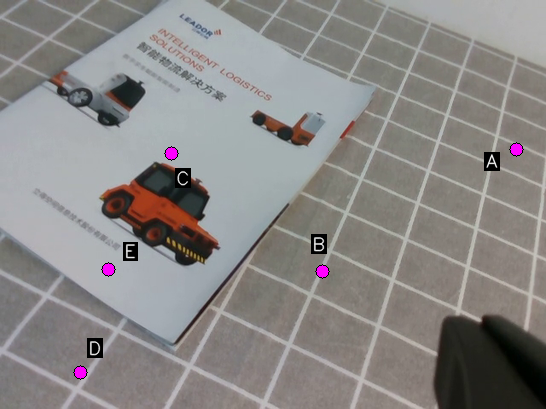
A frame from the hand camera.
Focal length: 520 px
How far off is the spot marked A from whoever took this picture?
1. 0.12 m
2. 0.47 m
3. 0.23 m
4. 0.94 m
2
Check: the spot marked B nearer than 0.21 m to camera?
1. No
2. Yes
1
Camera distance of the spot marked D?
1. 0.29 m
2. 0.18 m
1
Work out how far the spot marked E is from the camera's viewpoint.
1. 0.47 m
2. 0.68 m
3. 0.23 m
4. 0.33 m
4
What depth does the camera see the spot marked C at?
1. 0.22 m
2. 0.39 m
2
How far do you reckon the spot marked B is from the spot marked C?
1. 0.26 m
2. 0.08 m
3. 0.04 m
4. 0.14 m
4
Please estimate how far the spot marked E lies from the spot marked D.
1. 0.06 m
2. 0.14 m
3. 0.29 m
1
